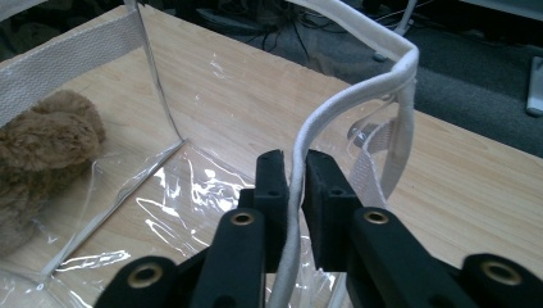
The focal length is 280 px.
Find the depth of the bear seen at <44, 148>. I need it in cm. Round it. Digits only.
24

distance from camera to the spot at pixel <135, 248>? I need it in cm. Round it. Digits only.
27

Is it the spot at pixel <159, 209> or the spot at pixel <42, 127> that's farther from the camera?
spot at pixel <159, 209>

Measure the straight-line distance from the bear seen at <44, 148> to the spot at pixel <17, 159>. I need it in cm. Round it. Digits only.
2

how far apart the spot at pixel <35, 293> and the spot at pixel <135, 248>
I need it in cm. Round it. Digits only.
9

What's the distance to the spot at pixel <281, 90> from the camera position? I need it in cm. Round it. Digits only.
42

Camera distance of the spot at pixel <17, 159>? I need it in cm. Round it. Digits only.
23

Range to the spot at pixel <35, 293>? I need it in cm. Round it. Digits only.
25

